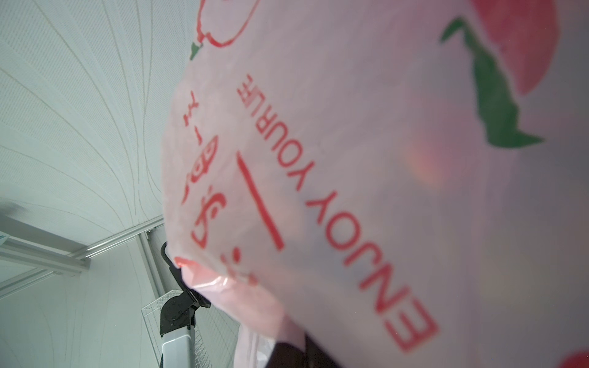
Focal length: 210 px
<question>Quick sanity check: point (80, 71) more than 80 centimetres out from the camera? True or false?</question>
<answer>False</answer>
